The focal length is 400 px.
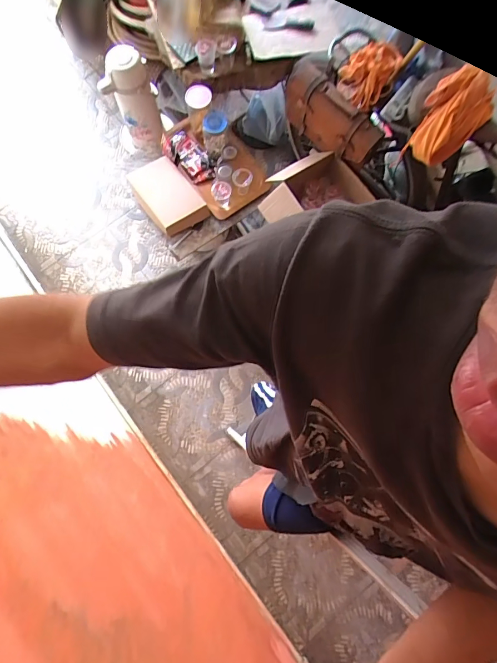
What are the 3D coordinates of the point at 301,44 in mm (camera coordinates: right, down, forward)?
(197, -1063, 1482)

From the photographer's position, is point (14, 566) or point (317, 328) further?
point (14, 566)

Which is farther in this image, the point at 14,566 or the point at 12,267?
the point at 12,267

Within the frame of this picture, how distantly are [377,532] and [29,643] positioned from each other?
518 mm

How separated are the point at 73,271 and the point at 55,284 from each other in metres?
0.109

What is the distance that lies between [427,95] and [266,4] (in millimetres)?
787

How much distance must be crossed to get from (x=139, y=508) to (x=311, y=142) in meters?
1.391

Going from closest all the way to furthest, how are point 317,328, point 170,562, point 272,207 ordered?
point 317,328 < point 170,562 < point 272,207

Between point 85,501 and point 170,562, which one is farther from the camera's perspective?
point 170,562

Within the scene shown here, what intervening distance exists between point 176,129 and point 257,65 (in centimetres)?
40.5

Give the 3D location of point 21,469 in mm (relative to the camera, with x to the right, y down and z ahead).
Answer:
(-480, 292, 844)

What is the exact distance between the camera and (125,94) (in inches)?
57.76

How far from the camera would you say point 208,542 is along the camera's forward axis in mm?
1553

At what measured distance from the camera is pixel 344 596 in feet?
5.192

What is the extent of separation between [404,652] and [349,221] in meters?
0.411

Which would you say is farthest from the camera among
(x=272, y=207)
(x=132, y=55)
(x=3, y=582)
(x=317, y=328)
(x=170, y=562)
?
(x=132, y=55)

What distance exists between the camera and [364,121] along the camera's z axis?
122.1cm

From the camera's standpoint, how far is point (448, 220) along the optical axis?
0.215m

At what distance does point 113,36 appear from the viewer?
1883 mm

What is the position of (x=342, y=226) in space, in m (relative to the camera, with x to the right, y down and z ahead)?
(0.053, -0.059, 0.226)

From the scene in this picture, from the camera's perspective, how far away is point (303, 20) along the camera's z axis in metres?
1.449

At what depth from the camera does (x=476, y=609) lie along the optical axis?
398mm

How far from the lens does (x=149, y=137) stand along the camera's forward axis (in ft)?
5.623
